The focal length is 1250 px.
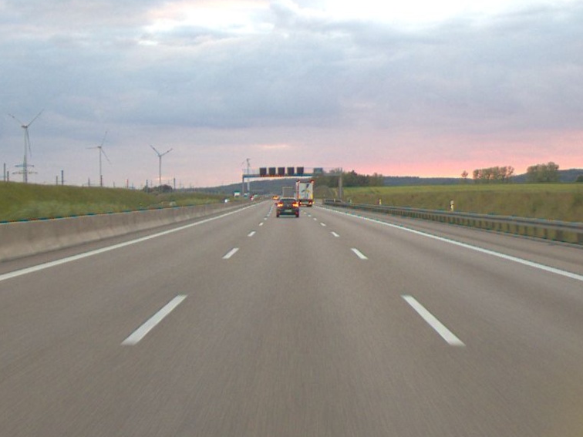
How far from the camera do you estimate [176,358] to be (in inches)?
468

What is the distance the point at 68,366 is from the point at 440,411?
3.82 metres

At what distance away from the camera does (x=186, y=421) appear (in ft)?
28.2

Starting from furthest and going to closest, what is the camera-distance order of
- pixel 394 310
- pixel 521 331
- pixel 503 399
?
pixel 394 310 > pixel 521 331 > pixel 503 399

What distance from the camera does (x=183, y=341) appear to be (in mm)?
13240

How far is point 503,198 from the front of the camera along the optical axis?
7347 cm

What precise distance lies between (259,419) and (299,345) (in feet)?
14.2

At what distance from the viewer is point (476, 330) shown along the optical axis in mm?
14509

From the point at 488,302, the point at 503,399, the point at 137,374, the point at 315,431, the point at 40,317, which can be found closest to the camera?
the point at 315,431

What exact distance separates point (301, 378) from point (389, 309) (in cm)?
668

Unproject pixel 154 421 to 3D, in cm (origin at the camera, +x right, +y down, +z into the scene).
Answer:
(-93, 131, 853)

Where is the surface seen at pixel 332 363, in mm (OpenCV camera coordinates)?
(382, 1283, 11597)

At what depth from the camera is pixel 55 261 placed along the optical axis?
92.8 feet

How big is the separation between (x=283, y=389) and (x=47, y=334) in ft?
15.2

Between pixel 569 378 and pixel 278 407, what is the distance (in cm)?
298

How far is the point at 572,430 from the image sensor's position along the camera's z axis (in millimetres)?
8235

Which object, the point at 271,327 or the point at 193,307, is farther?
the point at 193,307

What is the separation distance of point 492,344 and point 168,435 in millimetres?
5765

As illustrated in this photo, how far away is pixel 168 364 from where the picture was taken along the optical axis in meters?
11.5

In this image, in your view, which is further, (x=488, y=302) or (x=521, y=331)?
(x=488, y=302)

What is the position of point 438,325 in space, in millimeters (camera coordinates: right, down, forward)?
(1776, 1233, 15049)

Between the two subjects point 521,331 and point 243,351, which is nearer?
point 243,351

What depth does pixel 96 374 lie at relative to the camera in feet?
35.1
